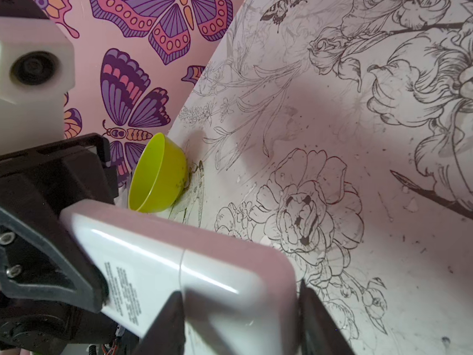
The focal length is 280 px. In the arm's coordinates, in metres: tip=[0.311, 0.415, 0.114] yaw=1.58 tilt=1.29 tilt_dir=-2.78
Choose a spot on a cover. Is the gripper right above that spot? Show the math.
Cover: at (238, 262)
Where the gripper would land: (238, 306)
Gap right in the image: about 0.014 m
Gap up in the image: about 0.008 m
Image right, in the arm's axes = (cos(yaw), sin(yaw)) = (cos(1.58), sin(1.58)) = (-0.009, 1.000)
Image up, in the arm's axes = (-sin(yaw), cos(yaw)) = (-1.000, -0.009)
Move = gap right * image right + gap up * image up = 0.014 * (-0.009, 1.000) + 0.008 * (-1.000, -0.009) = (-0.008, 0.014) m
Target = tip + move = (0.311, 0.415) + (-0.008, 0.014) = (0.303, 0.429) m
Distance to move = sqrt((-0.008)^2 + 0.014^2) = 0.016 m
Lined up (within 0.02 m)? 0.016 < 0.02, so yes
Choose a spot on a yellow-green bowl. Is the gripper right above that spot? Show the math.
Yellow-green bowl: at (158, 180)
Where the gripper would land: (238, 306)
Gap right in the image: about -0.222 m
Gap up in the image: about 0.171 m
Image right, in the arm's axes = (cos(yaw), sin(yaw)) = (cos(1.58), sin(1.58)) = (-0.009, 1.000)
Image up, in the arm's axes = (-sin(yaw), cos(yaw)) = (-1.000, -0.009)
Move = gap right * image right + gap up * image up = -0.222 * (-0.009, 1.000) + 0.171 * (-1.000, -0.009) = (-0.169, -0.224) m
Target = tip + move = (0.311, 0.415) + (-0.169, -0.224) = (0.142, 0.191) m
Distance to move = sqrt((-0.169)^2 + (-0.224)^2) = 0.281 m
Lined up (within 0.02 m)? 0.281 >= 0.02, so no
